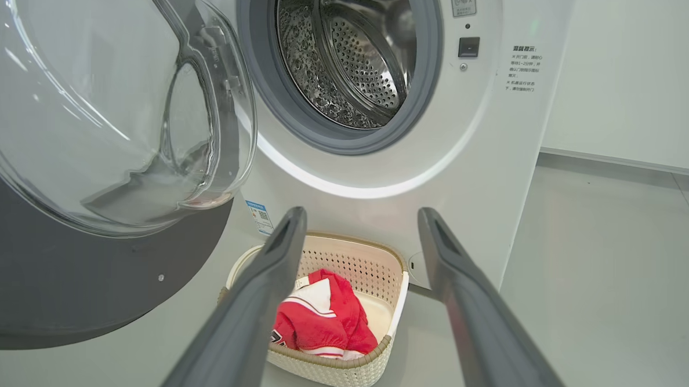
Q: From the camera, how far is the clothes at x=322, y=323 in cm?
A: 43.2 cm.
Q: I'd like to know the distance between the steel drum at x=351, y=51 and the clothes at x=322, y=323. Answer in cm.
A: 64.3 cm.
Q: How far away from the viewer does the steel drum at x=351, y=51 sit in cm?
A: 73.5 cm.
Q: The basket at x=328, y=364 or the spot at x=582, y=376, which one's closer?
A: The basket at x=328, y=364.
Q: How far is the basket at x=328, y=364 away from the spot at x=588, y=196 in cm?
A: 83.1 cm.
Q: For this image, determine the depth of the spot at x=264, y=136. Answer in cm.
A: 55.0 cm.
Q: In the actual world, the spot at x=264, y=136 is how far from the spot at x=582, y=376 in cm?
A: 67.2 cm.
